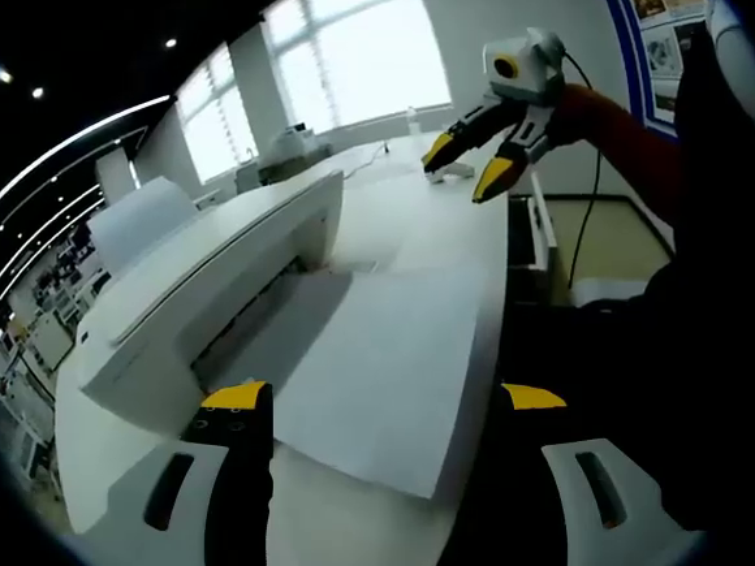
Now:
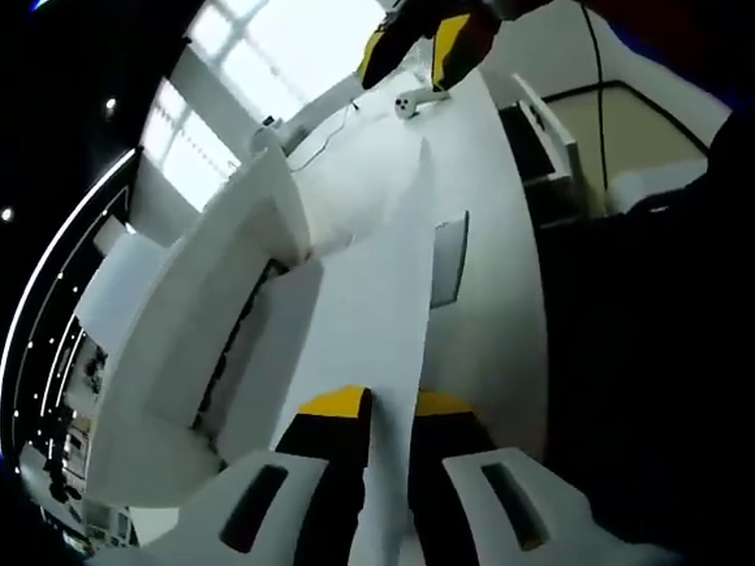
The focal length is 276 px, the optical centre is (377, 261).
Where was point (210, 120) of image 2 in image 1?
[247, 102]
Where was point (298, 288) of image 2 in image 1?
[321, 290]
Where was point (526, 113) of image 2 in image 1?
[530, 211]
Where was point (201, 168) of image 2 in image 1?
[220, 143]
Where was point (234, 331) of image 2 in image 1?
[251, 302]
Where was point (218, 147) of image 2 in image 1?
[244, 130]
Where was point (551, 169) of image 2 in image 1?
[532, 261]
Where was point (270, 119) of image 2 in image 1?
[302, 125]
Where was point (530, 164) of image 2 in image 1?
[519, 251]
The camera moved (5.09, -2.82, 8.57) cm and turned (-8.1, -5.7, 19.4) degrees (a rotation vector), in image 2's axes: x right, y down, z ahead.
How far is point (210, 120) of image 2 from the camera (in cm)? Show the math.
Match in image 1: (247, 102)
Lens distortion: too large to triangulate
Depth ≈ 253.0 cm
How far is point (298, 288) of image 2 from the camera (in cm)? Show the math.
Match in image 1: (321, 290)
Lens distortion: small
Without the rotation = (321, 290) rotated by (8.1, 5.7, -19.4) degrees = (355, 263)
Parallax in x = 355 − 298 = 57 px
Pixels from centre = 355 − 377 = -22 px
Depth = (focal length × move right − pixels from centre × move ahead) ÷ parallax = (276 × 5.09 − (-22) × 8.57) ÷ 57 = (1404.84 − (-188.54)) ÷ 57 = 1593.38 ÷ 57 = 28.0 cm
